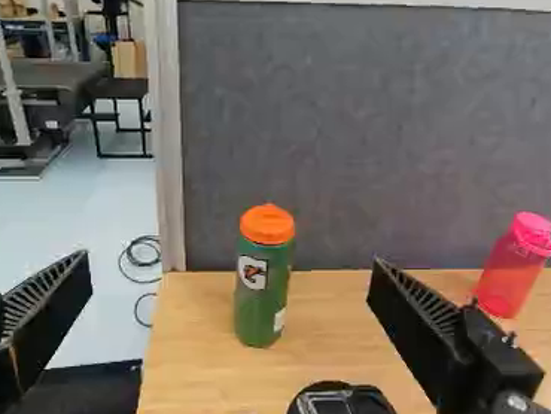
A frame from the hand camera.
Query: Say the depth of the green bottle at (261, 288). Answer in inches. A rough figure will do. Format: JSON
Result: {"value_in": 18}
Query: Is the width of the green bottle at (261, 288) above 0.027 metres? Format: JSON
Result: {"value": true}
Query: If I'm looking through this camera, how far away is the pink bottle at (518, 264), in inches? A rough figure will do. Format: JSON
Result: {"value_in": 21}
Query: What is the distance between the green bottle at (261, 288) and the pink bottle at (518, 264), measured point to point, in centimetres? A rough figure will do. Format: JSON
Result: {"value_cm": 40}
